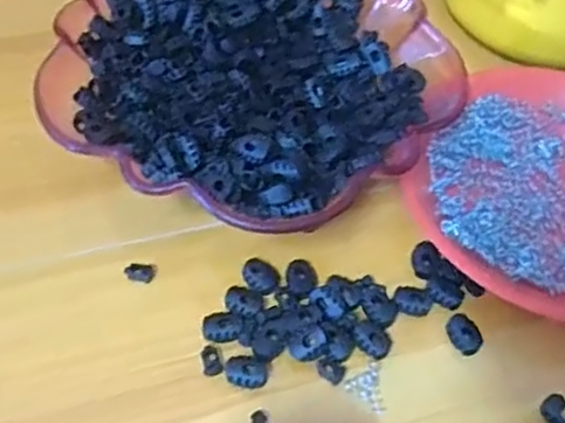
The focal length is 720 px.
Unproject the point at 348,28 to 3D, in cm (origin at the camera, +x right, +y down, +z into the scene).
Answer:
(4.6, -12.8, 50.3)

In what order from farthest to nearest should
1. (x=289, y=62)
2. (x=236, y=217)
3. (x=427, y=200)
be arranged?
(x=289, y=62)
(x=427, y=200)
(x=236, y=217)

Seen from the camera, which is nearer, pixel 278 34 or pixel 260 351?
pixel 260 351

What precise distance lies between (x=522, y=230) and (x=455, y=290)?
61mm

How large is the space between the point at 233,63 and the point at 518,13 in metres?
0.199

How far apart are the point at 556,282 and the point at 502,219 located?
50 mm

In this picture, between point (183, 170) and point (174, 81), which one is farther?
point (174, 81)

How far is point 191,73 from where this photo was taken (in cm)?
46.6

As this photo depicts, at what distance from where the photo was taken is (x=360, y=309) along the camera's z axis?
1.336ft

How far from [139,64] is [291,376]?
223 mm

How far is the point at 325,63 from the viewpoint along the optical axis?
49.2 cm

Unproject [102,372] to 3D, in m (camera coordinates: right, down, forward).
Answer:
(-0.096, 0.085, 0.381)

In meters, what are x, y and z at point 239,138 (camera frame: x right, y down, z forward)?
(-0.025, -0.043, 0.420)

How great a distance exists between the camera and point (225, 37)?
1.524 feet

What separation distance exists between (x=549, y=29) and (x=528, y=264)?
178mm

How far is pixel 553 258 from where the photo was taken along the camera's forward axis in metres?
0.430

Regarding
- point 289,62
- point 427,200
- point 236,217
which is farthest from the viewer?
point 289,62

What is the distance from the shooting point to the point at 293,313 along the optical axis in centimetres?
40.1

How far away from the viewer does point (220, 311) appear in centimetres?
40.3

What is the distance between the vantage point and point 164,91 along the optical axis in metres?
0.457

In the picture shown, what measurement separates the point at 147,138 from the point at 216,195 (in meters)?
0.067

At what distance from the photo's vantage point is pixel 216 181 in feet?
1.261
